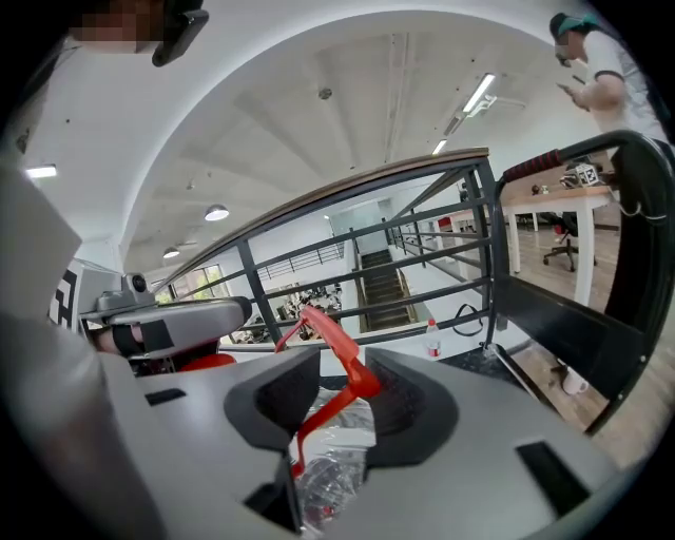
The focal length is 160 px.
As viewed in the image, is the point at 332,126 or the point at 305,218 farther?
the point at 305,218

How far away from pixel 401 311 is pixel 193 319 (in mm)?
4732

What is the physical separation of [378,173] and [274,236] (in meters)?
6.845

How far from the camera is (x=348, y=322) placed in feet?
11.342

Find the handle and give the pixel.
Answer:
(335, 344)

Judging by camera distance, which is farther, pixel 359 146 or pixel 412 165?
pixel 359 146

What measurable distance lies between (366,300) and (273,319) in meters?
4.330

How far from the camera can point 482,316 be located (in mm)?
639

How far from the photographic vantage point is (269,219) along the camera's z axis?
72.4 centimetres

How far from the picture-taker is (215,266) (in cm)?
611.8

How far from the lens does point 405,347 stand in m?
0.752

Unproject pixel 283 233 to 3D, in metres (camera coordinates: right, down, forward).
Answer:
(-2.446, -1.627, 6.617)

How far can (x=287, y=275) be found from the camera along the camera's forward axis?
284.08 inches

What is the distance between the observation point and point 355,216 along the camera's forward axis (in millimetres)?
6747

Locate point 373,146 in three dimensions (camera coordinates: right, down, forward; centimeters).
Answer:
(106.3, -390.8, 420.2)

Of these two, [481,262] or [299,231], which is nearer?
[481,262]

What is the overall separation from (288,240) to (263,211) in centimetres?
175.5

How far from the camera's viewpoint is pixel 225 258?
641.2 cm
